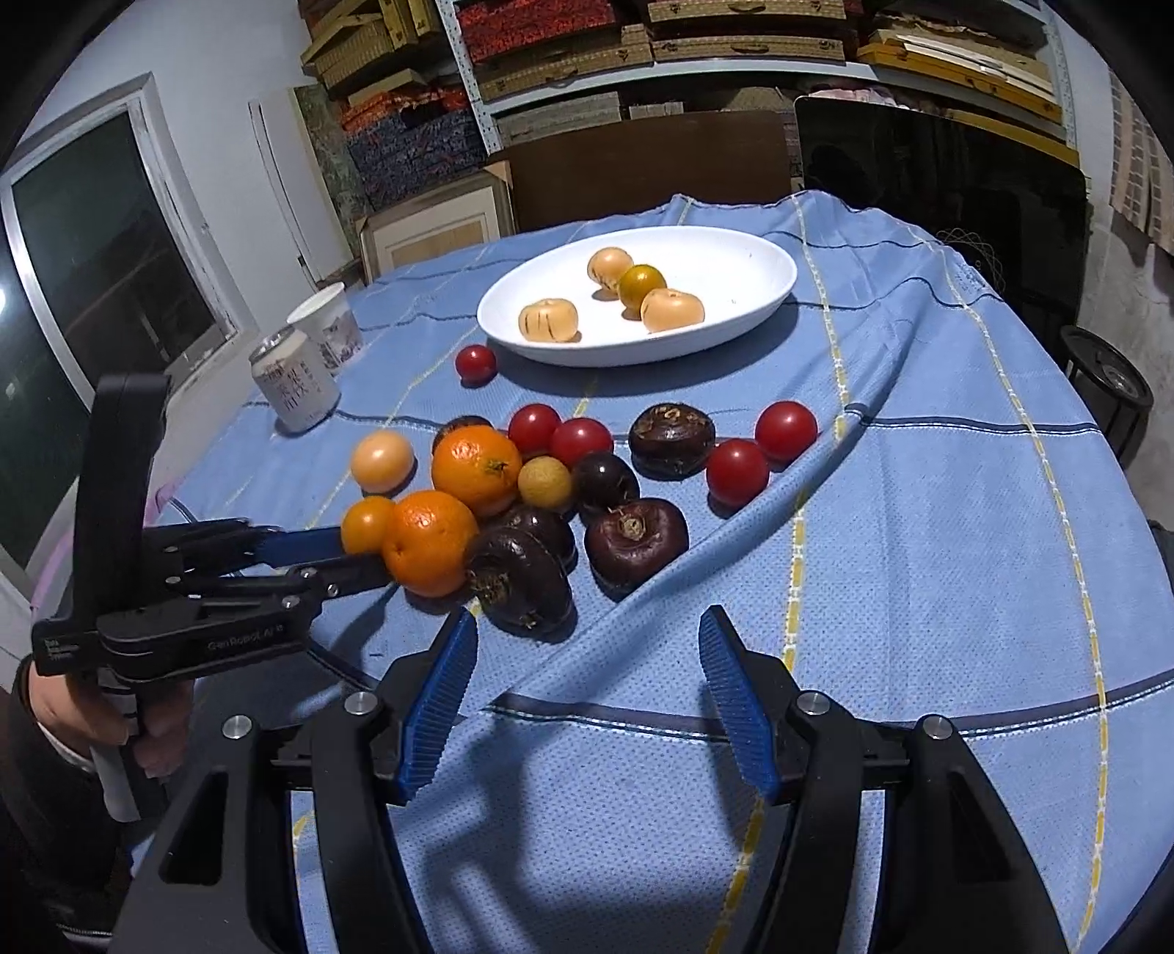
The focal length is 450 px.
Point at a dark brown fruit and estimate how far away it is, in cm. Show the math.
Position in the image: (670, 439)
Edges: (629, 441), (715, 441)
Span in the image = 715 − 629 = 86 px
True span ≈ 4.2 cm
Distance from the camera = focal length × true span ÷ span in the image = 450 × 4.2 ÷ 86 = 22.0 cm
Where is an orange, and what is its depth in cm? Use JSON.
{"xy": [430, 528], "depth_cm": 17.9}
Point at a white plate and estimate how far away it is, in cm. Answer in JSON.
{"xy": [739, 276], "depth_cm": 34.1}
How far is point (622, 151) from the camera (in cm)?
100.8
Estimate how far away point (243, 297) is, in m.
1.025
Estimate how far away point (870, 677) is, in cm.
13.1
